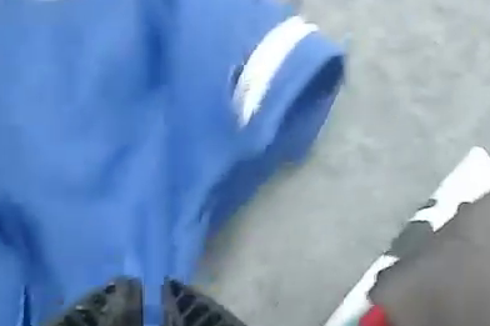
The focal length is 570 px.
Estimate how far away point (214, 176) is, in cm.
23.5
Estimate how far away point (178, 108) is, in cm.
24.2
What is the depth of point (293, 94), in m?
0.22
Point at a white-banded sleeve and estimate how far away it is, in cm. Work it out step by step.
Pixel: (278, 63)
Endpoints: (165, 108), (335, 96)
Size in the image = √((335 - 165)² + (108 - 96)²) = 170 px
Physical size ≈ 7.3 cm
Distance = focal length × physical size / size in the image = 570 × 7.3 / 170 = 24.5 cm
